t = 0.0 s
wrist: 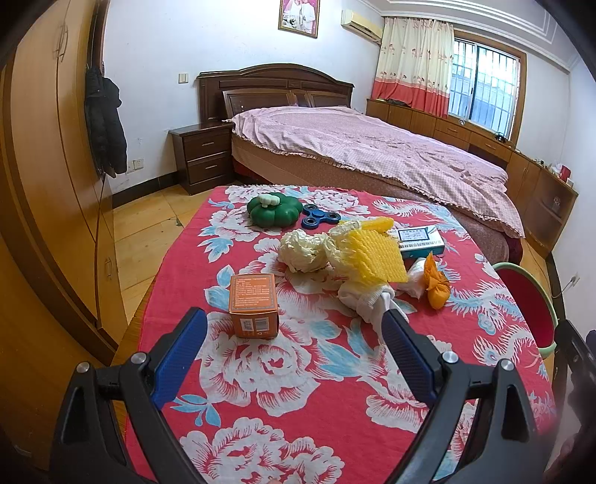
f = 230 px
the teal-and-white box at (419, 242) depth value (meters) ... 0.301
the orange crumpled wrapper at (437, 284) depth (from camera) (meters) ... 0.246
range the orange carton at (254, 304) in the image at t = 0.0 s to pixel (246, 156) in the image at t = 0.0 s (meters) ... 1.549
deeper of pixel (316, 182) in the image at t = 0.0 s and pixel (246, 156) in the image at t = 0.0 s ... pixel (246, 156) in the image at t = 0.0 s
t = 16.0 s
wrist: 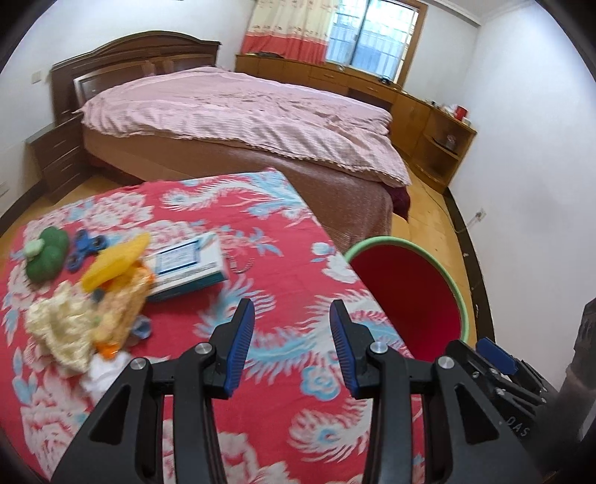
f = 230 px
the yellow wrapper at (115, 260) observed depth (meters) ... 0.165
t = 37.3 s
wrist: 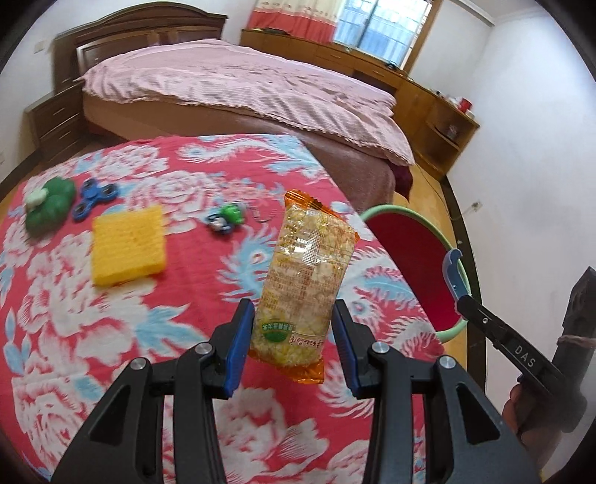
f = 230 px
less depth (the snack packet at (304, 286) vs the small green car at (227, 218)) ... snack packet
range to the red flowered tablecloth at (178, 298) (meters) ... 0.171
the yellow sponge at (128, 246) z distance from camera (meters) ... 0.168
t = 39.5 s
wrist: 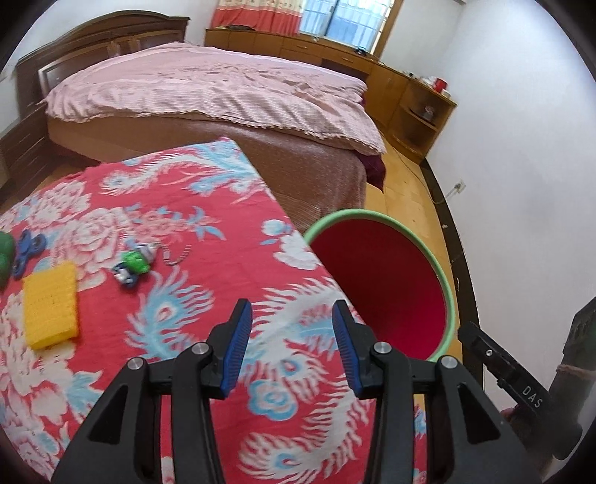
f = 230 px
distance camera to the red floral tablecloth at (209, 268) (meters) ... 0.196
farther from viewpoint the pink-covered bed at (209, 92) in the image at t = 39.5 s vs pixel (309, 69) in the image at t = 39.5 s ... pixel (309, 69) in the image at t = 39.5 s
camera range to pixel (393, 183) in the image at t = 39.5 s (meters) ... 1.565
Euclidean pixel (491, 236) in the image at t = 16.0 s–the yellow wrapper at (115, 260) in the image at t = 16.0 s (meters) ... 1.689
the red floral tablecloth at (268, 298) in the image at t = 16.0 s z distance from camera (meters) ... 0.232
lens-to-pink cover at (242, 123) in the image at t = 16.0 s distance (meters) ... 0.751
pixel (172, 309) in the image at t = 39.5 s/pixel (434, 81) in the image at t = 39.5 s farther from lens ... pixel (434, 81) in the image at t = 39.5 s
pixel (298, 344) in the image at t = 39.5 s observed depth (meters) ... 0.172
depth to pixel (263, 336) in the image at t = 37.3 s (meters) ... 0.108
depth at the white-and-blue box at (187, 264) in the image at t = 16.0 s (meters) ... 0.198
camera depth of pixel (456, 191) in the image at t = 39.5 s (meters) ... 1.305
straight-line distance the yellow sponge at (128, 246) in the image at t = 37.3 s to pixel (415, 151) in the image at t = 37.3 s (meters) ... 2.642
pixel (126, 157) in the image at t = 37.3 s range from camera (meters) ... 0.256
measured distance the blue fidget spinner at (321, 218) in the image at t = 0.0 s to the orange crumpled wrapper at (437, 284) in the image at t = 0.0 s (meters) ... 0.218
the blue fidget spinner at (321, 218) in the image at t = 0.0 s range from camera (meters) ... 0.387
